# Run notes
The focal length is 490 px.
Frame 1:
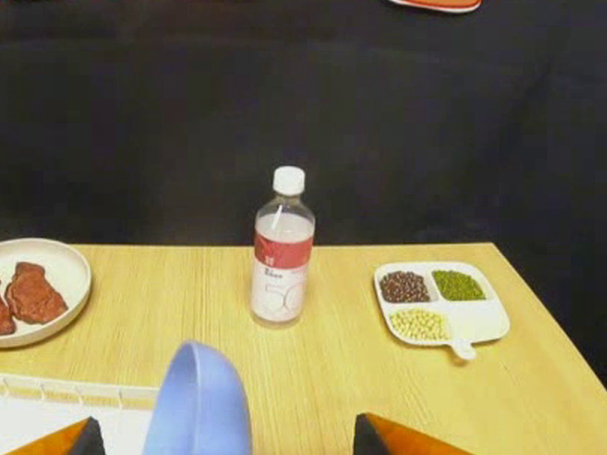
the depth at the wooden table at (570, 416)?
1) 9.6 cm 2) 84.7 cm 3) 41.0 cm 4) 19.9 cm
3
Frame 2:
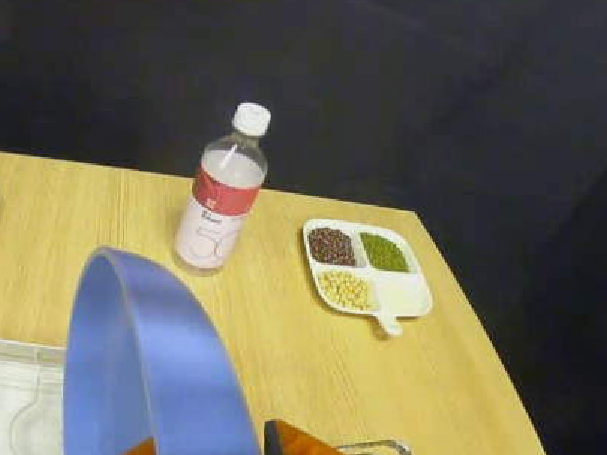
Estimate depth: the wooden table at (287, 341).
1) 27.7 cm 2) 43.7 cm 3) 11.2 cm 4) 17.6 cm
2
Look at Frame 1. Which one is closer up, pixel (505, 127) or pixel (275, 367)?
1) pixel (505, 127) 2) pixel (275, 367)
2
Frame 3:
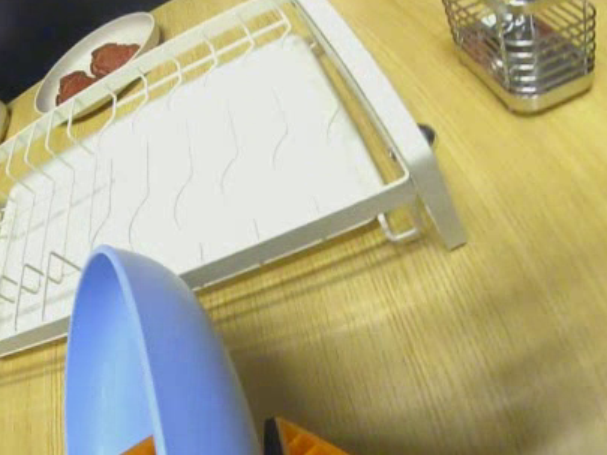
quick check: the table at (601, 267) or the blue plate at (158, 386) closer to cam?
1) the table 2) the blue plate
2
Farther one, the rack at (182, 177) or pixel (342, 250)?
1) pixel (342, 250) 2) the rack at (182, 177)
2
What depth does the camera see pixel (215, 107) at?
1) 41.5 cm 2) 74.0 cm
1
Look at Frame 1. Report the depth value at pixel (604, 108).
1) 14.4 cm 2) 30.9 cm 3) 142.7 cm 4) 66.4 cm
4
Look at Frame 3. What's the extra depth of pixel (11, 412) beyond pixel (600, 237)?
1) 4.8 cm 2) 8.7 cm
2
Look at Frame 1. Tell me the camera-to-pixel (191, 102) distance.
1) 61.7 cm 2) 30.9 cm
1
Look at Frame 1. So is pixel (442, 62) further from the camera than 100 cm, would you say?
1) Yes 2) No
2
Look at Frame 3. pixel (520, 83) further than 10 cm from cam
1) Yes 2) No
1
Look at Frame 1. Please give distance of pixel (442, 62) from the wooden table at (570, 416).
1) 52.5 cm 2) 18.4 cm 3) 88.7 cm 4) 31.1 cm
1
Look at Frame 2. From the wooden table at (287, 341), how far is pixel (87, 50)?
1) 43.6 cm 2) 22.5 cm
1
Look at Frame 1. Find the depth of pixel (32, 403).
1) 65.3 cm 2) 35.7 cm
2
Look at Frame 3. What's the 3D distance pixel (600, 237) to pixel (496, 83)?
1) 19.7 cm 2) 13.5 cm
2
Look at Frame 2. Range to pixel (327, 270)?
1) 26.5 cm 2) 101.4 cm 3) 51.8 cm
3
